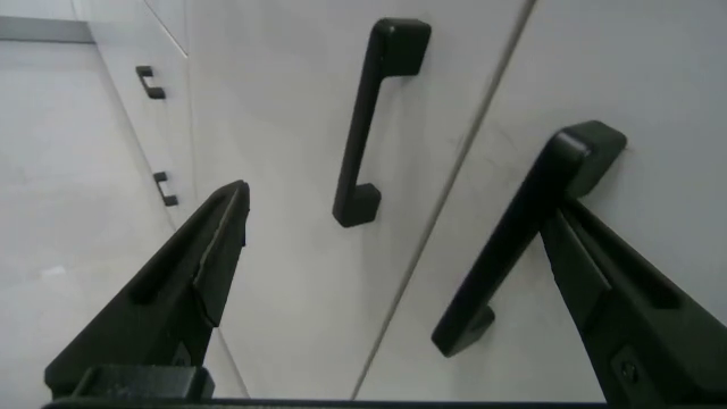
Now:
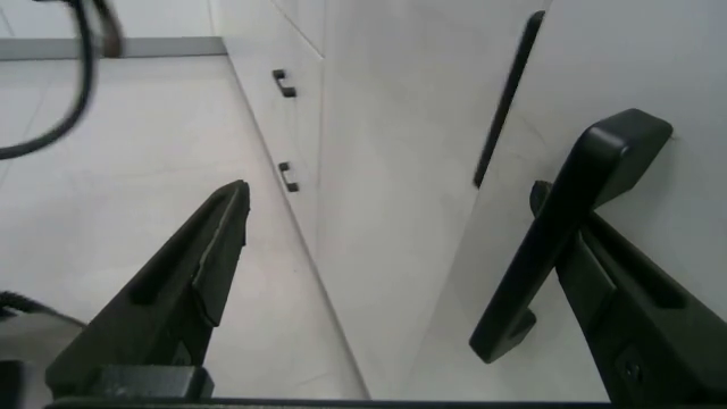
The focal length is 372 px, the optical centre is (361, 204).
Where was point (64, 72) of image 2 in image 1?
out of view
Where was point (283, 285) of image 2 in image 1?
hidden
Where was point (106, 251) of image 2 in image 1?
out of view
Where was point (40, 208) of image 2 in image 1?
out of view
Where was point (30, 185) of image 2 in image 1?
out of view
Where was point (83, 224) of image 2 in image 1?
out of view
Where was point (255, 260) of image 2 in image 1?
hidden
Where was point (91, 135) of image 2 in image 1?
out of view
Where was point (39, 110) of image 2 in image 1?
out of view
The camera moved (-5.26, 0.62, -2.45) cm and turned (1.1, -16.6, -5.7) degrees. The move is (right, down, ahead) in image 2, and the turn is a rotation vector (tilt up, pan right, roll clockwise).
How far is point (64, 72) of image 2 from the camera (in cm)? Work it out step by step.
Match in image 1: out of view, so can't triangulate
Estimated depth: about 161.8 cm
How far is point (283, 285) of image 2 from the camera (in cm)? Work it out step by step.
Match in image 1: hidden, so can't triangulate
Estimated depth: about 88.1 cm
